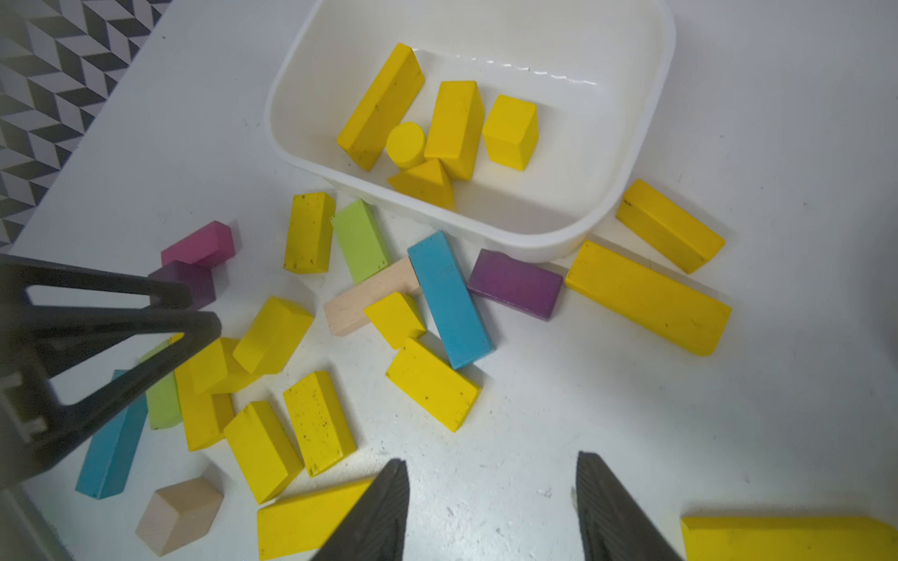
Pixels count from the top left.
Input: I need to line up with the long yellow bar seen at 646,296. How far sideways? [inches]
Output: About 4.1 in right.
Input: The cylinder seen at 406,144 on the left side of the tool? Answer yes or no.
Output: yes
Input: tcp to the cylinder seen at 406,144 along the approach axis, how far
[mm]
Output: Looks like 186 mm.
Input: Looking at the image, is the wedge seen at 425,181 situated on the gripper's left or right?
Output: Confirmed: left.
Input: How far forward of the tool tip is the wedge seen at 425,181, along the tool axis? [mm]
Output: 172 mm from the fingertips.
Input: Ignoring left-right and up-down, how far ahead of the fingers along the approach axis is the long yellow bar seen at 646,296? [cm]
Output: 11.0 cm along the approach axis.
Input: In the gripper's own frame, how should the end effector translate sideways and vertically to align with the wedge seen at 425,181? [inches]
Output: It's 1.4 in left and 2.1 in up.
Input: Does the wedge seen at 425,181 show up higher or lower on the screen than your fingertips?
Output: In the photo, the wedge seen at 425,181 appears higher than the fingertips.
